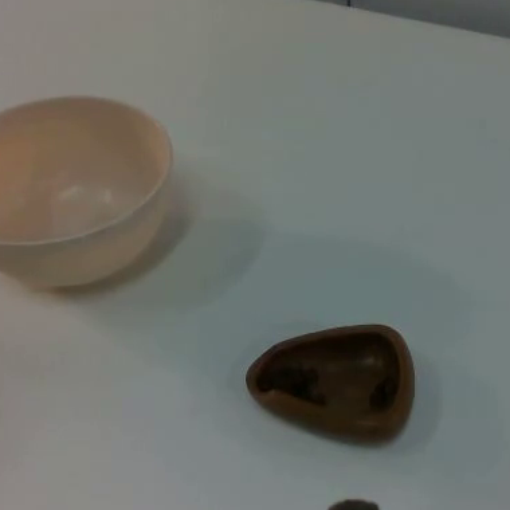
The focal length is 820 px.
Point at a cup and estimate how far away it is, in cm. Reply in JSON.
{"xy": [337, 380], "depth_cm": 47.4}
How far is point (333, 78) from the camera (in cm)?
69.2
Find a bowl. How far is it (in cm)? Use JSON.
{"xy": [54, 189], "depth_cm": 57.6}
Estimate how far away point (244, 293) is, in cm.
53.3
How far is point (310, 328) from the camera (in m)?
0.512
